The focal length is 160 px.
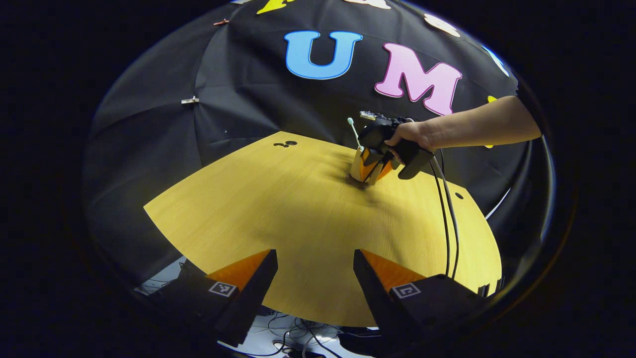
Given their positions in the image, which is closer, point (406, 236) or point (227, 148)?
point (406, 236)

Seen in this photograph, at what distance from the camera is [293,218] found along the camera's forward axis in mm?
319

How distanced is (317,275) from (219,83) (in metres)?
0.90

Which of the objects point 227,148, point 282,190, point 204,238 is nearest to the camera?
point 204,238

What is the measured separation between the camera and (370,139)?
1.066 ft

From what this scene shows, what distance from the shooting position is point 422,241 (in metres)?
0.29

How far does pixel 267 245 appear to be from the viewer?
24.9 cm

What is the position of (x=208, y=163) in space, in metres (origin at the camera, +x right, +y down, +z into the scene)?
(-0.561, -0.107, 0.677)

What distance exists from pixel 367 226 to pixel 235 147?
2.396 ft

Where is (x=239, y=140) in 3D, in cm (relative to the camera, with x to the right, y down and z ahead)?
(-39.6, -23.7, 71.4)

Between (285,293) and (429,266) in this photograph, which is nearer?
(285,293)

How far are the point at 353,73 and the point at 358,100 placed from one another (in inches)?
5.44

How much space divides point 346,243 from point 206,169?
0.46m

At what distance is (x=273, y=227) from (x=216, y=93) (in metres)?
0.74

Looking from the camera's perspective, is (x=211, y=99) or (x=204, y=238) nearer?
(x=204, y=238)

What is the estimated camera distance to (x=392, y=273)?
0.10 m

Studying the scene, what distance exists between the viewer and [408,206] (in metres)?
0.41

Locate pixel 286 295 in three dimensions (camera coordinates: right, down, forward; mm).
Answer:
(-45, 190, 174)

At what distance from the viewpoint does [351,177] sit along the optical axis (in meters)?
0.51

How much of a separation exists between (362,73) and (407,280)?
0.69 metres

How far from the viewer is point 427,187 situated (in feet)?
1.78

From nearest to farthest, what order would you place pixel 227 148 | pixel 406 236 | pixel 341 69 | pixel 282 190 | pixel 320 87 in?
pixel 406 236
pixel 282 190
pixel 341 69
pixel 320 87
pixel 227 148

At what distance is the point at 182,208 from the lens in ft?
0.86
